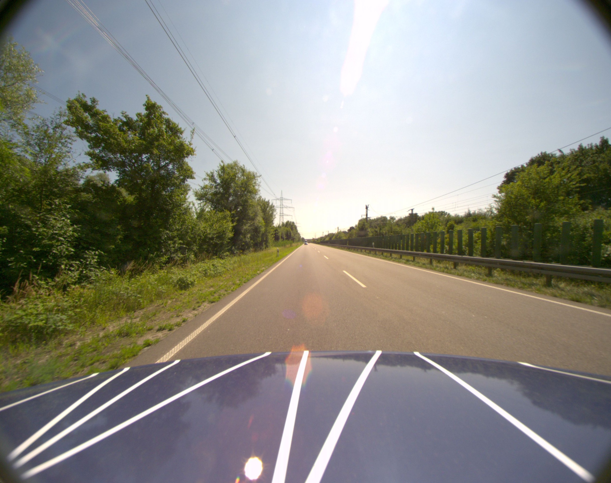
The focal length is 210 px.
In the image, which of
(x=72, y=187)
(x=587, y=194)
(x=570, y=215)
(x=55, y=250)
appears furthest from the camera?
(x=587, y=194)

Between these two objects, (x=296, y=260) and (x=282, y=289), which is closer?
(x=282, y=289)

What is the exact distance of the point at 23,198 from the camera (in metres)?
7.17

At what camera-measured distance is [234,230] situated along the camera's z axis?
75.4ft

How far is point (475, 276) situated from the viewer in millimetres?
8985

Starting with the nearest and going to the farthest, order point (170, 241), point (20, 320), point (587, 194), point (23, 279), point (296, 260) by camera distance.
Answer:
point (20, 320)
point (23, 279)
point (170, 241)
point (296, 260)
point (587, 194)

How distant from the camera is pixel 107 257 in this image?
8.24m

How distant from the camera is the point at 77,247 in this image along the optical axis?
7.07 meters

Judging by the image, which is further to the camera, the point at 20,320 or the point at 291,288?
the point at 291,288

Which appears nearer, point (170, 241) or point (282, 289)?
point (282, 289)

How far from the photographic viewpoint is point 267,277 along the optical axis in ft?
33.5

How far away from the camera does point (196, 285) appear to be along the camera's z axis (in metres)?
8.39

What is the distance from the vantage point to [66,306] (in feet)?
14.7

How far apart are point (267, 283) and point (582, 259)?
1208 centimetres

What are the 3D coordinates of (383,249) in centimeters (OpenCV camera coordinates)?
(718, 50, 1999)

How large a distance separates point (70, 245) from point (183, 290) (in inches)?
139

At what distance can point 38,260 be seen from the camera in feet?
19.7

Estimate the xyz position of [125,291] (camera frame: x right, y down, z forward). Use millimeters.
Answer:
(-4813, 1263, 5715)

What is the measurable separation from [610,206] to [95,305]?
51.2 m

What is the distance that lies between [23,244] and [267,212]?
28.8m

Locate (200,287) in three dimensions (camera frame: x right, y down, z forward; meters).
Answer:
(-4.14, 1.68, 8.32)

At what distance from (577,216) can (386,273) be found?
7.92 m

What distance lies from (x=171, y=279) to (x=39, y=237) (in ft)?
11.1
